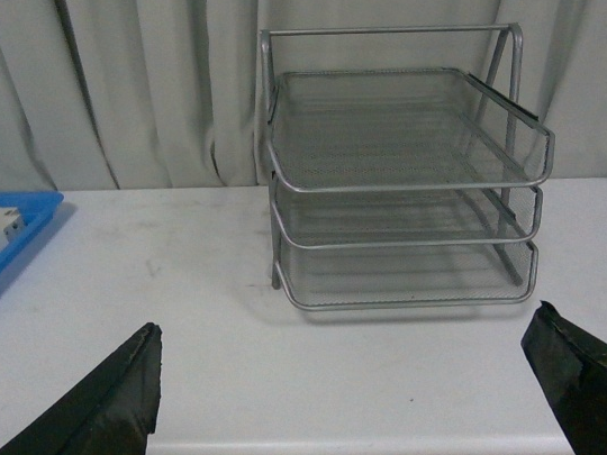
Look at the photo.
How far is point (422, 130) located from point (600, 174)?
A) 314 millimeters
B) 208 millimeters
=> A
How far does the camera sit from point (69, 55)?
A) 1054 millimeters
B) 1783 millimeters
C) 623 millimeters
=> C
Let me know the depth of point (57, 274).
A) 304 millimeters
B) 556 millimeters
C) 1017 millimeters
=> B
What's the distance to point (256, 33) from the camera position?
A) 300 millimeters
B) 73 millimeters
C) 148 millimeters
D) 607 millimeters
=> D
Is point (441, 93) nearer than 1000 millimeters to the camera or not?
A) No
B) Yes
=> B
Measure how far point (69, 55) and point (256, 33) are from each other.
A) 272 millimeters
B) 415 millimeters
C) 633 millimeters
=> A
